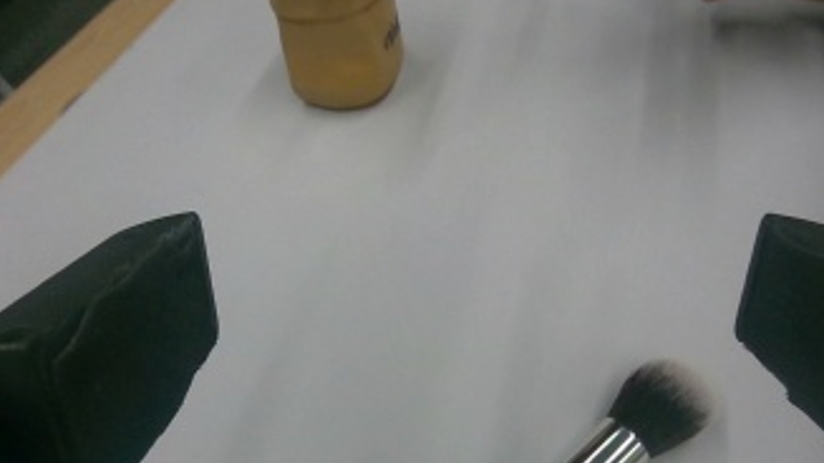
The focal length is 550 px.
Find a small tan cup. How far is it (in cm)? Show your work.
Location: (338, 28)
Opposite edges: (279, 37), (396, 15)
Size in the image = sqrt((396 - 279)**2 + (37 - 15)**2) = 119 px
True size ~ 6.9 cm
Depth = focal length * true size / size in the image = 550 * 6.9 / 119 = 31.9 cm
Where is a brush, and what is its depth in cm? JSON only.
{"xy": [658, 411], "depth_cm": 19.2}
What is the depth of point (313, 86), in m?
0.331
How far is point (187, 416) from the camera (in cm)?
23.7
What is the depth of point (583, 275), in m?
0.255
